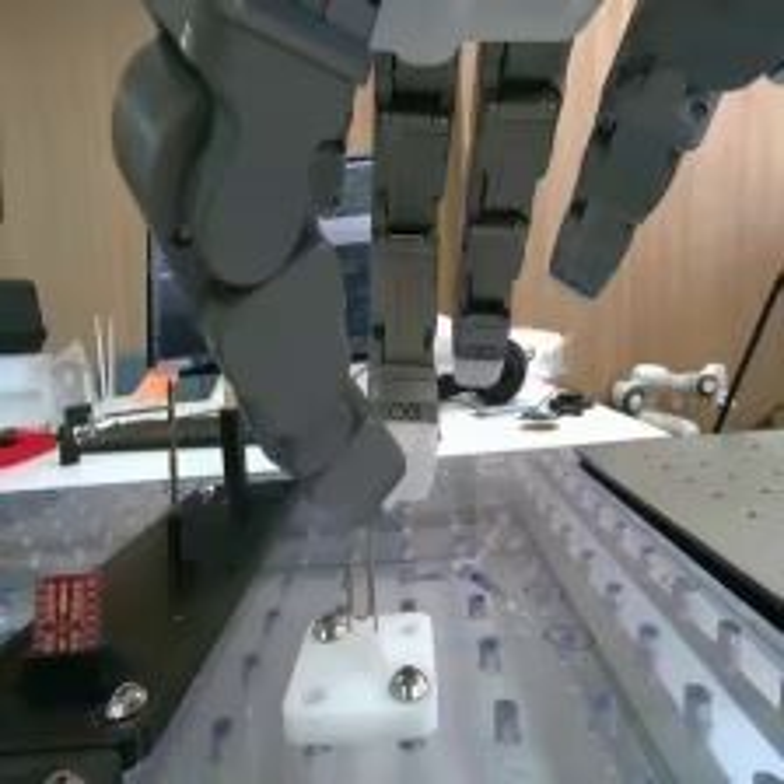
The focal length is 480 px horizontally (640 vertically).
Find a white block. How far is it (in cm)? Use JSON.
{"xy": [372, 701], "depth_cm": 12.0}
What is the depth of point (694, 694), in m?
0.123
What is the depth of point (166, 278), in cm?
103.2
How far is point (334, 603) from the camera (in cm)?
17.9
